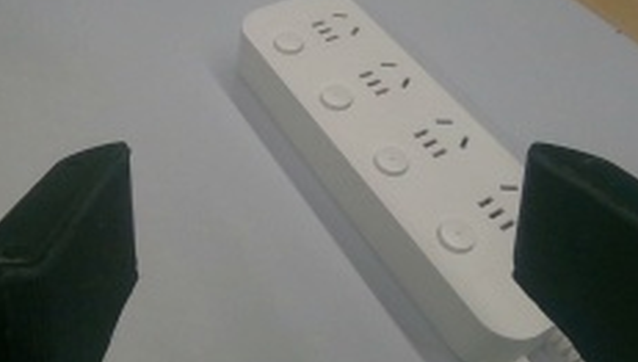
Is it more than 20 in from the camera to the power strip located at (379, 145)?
No.
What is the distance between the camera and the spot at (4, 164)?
10.5 in.
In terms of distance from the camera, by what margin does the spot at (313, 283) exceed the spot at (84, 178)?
6.9 in.
